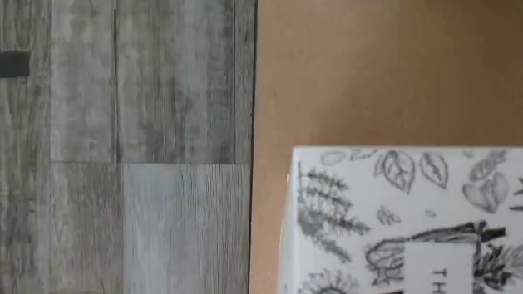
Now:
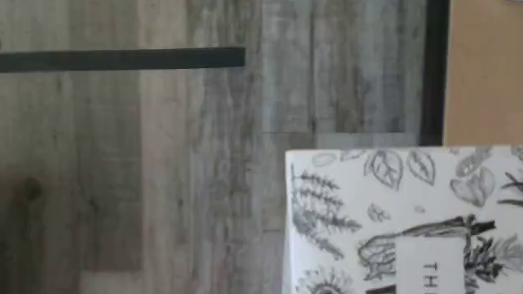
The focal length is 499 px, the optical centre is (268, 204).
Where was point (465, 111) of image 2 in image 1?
[277, 133]
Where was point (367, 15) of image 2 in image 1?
[185, 13]
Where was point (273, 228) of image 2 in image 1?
[65, 289]
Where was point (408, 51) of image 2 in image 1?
[239, 61]
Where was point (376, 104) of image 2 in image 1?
[199, 126]
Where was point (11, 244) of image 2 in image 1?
out of view
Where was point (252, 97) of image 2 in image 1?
[37, 115]
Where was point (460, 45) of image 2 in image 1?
[268, 43]
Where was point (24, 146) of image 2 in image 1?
out of view
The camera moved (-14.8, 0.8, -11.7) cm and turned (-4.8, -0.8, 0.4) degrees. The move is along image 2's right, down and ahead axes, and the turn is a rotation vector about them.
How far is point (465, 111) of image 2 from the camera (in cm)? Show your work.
In image 1: (277, 133)
Lens distortion: small
With the camera's turn undone = (277, 133) rotated by (4.8, 0.8, -0.4) degrees = (284, 90)
Shift in x = 284 − 465 = -181 px
Pixels from centre = 284 − 268 = 16 px
Depth = (focal length × move right − pixels from centre × move ahead) ÷ shift = (499 × (-14.8) − 16 × (-11.7)) ÷ (-181) = (-7385.2 − (-187.2)) ÷ (-181) = -7198 ÷ (-181) = 39.8 cm
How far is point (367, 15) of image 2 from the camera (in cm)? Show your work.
In image 1: (185, 13)
Lens distortion: small
With the camera's turn undone = (185, 13) rotated by (4.8, 0.8, -0.4) degrees = (188, -36)
Shift in x = 188 − 367 = -179 px
Pixels from centre = 188 − 268 = -80 px
Depth = (focal length × move right − pixels from centre × move ahead) ÷ shift = (499 × (-14.8) − (-80) × (-11.7)) ÷ (-179) = (-7385.2 − 936) ÷ (-179) = -8321.2 ÷ (-179) = 46.5 cm
